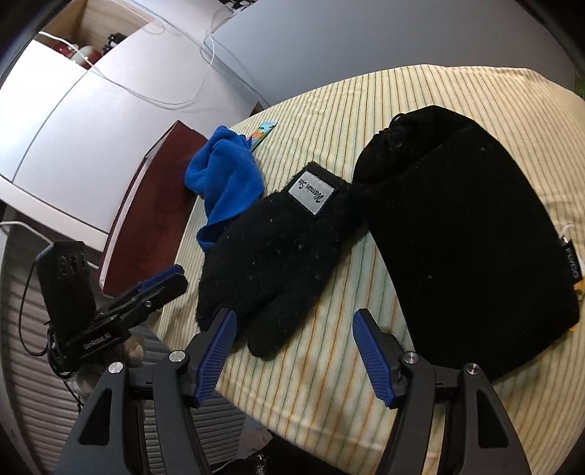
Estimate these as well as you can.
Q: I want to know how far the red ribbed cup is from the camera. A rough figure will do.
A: This photo doesn't show any red ribbed cup.
Q: Under 40 cm from the camera, the blue cloth? Yes or no?
A: yes
Q: What's the range from the camera to point (224, 264)? A rough figure will do.
A: roughly 18 cm
